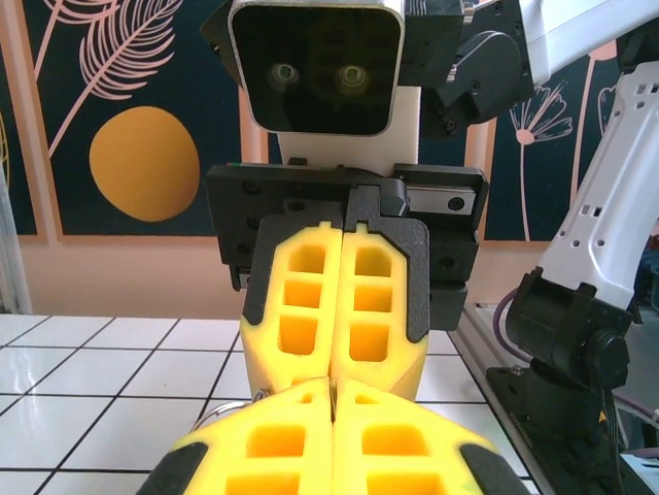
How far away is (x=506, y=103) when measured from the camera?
8.92 inches

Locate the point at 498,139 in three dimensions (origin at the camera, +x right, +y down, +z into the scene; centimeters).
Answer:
(26.5, -17.0, 62.7)

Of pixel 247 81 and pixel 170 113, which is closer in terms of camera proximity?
pixel 247 81

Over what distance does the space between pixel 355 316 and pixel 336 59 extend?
67mm

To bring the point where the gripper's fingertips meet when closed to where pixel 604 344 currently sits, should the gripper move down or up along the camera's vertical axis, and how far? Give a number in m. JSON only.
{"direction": "down", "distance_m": 0.039}

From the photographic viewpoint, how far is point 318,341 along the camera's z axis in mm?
105

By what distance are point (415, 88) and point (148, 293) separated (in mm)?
678

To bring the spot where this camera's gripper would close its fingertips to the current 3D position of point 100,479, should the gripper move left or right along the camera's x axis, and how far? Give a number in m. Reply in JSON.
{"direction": "left", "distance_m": 0.188}

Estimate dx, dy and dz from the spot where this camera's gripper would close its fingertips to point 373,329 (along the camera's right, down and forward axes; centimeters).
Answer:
(1.1, -1.3, 1.5)

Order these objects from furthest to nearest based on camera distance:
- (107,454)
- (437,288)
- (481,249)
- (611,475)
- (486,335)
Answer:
(481,249) > (486,335) > (107,454) > (611,475) > (437,288)

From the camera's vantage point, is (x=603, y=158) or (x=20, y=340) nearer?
(x=603, y=158)

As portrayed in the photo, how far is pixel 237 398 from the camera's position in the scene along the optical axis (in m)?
0.438

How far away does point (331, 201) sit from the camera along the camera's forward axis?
141 millimetres

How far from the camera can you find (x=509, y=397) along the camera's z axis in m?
0.427

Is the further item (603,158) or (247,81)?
(603,158)

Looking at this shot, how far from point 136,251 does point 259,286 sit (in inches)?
25.35

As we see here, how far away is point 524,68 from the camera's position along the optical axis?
9.13 inches

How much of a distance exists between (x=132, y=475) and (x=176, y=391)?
0.116 meters

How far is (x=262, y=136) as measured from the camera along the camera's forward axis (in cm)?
63.3

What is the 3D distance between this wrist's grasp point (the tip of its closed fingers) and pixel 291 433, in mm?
23

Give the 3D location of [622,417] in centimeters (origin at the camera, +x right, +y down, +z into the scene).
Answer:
(29.7, 16.8, 40.6)

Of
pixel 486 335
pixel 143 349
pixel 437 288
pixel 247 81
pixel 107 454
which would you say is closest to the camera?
pixel 247 81

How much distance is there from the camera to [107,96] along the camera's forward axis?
622mm

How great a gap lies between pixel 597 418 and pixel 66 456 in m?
0.474

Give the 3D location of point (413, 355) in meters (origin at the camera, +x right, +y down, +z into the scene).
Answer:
(0.022, 0.027, 0.103)

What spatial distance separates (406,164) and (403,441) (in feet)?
0.342

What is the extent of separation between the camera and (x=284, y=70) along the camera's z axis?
107 millimetres
